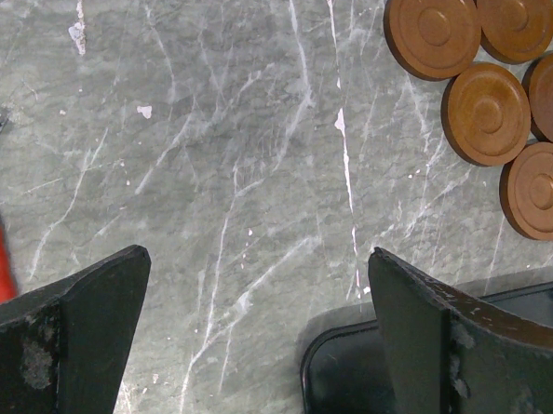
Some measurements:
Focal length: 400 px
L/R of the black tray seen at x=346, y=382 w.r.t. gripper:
right
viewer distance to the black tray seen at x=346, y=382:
38 cm
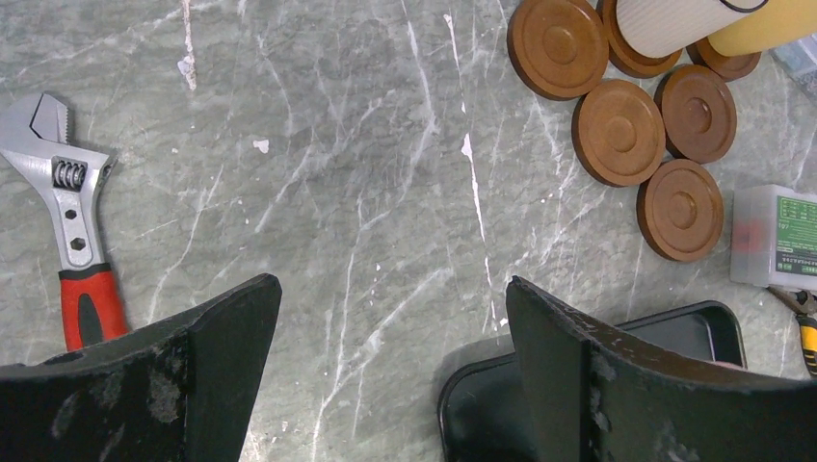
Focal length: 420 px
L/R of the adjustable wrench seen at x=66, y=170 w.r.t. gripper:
left
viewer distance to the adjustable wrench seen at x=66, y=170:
28 cm
